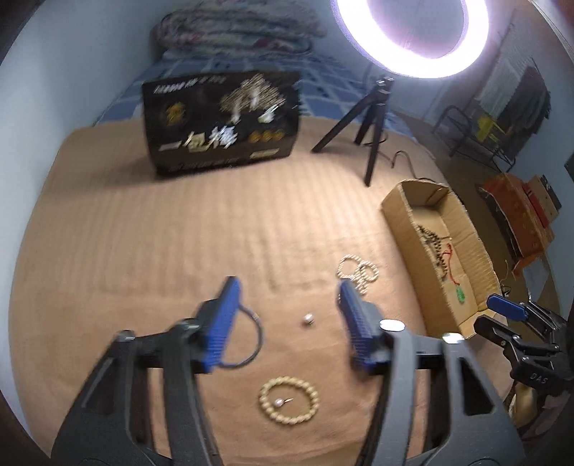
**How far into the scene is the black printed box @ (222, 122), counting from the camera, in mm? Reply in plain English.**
Relative to the camera, the black printed box @ (222, 122) sits at a depth of 281mm.

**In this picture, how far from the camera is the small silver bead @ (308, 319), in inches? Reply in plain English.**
Relative to the camera, the small silver bead @ (308, 319) sits at a depth of 9.1in.

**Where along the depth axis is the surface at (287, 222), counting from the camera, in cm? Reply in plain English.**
The range from the camera to the surface at (287, 222) is 30.5cm.

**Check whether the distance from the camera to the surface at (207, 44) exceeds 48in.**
Nope.

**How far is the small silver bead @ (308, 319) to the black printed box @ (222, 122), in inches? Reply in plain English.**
The estimated distance from the black printed box @ (222, 122) to the small silver bead @ (308, 319) is 11.1in.

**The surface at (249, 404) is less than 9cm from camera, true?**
Nope.

